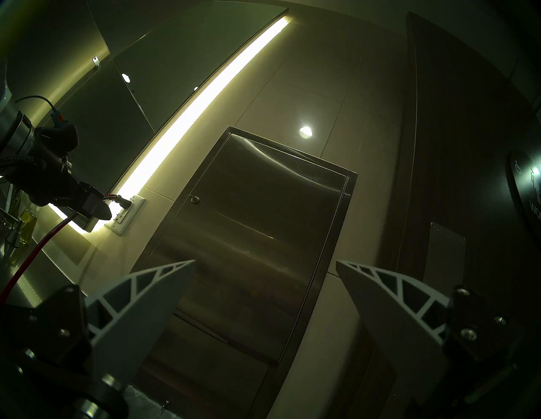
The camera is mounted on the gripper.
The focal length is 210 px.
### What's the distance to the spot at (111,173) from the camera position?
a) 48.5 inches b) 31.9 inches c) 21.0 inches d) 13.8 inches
c

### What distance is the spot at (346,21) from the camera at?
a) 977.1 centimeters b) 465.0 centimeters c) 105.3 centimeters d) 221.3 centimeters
c

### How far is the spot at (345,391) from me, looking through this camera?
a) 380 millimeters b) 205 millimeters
a

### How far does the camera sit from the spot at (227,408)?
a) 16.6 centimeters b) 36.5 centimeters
b

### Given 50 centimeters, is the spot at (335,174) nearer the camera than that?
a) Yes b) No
b

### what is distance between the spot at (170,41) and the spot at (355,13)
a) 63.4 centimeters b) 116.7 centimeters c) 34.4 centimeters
b

